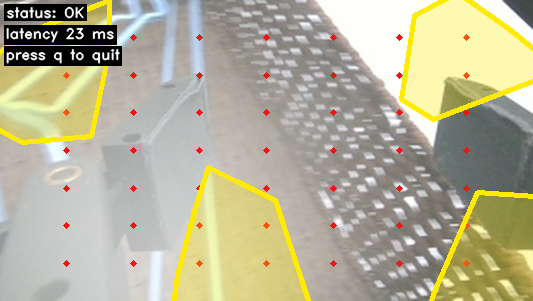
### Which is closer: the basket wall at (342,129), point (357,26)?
The basket wall at (342,129)

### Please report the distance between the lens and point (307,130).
Approx. 27.3 cm

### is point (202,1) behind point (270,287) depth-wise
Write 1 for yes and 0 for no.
1

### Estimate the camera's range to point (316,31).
Approx. 22.8 cm

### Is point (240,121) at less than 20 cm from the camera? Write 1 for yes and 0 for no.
0

